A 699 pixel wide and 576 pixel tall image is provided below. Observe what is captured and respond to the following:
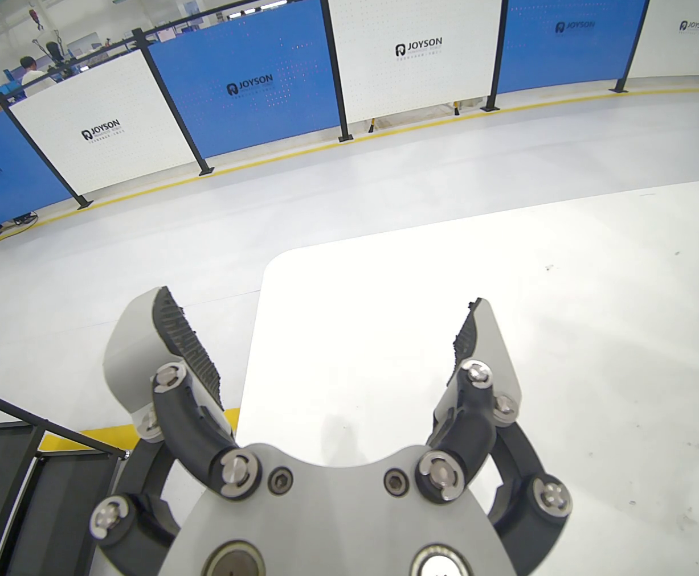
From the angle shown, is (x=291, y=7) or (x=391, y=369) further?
(x=291, y=7)

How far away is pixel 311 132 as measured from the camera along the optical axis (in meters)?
2.557

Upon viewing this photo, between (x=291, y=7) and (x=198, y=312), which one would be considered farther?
(x=291, y=7)

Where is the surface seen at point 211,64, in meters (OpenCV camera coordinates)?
(-1.106, -1.807, 2.066)

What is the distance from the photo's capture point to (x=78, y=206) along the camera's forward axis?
8.482 ft

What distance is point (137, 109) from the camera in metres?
2.162

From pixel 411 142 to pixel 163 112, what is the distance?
2176 mm

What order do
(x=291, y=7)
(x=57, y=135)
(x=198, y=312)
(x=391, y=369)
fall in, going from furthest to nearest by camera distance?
(x=57, y=135) → (x=291, y=7) → (x=198, y=312) → (x=391, y=369)

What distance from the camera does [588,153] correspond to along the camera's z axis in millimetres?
1864

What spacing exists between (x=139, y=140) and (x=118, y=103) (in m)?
0.311

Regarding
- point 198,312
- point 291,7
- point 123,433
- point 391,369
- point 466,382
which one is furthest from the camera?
point 291,7

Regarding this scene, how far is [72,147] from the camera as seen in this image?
7.314 ft

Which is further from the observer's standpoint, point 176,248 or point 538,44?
point 538,44

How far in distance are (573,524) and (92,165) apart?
144.75 inches

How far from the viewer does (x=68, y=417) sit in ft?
3.297

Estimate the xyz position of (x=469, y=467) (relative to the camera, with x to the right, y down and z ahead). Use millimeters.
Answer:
(29, 43, 64)

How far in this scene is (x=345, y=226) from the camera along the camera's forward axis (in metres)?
1.671

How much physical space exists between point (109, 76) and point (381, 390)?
317.2 centimetres

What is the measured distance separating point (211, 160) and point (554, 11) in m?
3.370

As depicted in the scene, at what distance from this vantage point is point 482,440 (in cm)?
6.8

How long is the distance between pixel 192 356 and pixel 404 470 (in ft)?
0.264

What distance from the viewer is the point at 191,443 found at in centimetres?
6.5

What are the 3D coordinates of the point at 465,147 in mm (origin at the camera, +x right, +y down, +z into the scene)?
(921, -1118, 2177)
